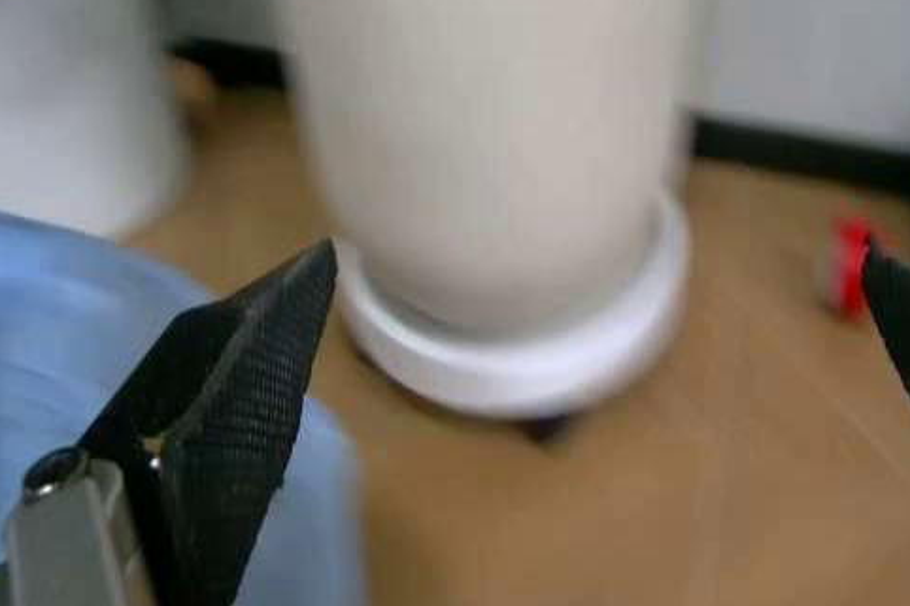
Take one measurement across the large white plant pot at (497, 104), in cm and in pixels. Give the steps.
Actual span ≈ 33.3 cm
Edge pixels: (301, 104), (676, 104)
Span in pixels = 676 − 301 = 375 px
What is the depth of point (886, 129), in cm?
88.4
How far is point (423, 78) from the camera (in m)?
0.46
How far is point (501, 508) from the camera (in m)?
0.60
